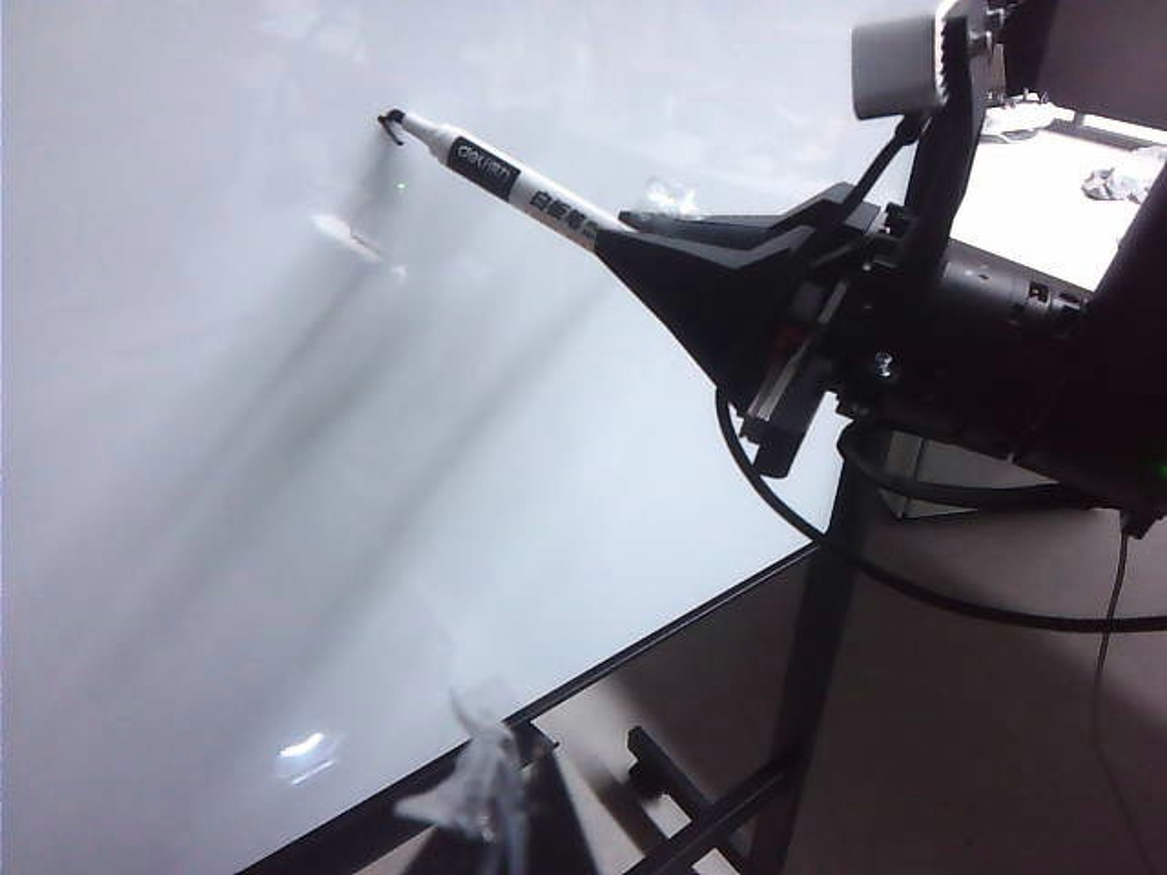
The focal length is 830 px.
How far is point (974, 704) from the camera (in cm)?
139.6
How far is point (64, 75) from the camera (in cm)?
25.6
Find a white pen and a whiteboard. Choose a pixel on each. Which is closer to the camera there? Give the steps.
White pen: pixel (464, 154), depth ≈ 31.9 cm
Whiteboard: pixel (338, 482), depth ≈ 38.7 cm
Compare the depths: 31.9 < 38.7
Closer to the camera: white pen
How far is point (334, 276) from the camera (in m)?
0.34
